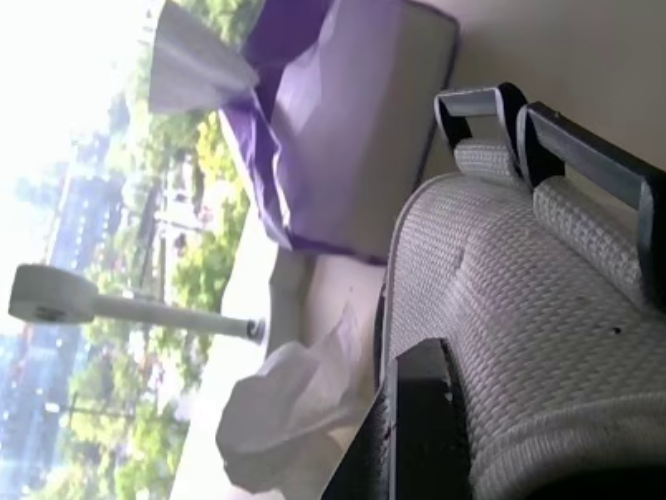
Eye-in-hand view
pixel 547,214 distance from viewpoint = 9.1cm
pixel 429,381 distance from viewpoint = 7.0cm
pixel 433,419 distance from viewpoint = 6.4cm
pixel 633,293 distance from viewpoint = 7.1cm
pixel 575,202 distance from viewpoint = 8.6cm
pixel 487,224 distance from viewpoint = 10.7cm
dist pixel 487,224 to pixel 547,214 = 1.6cm
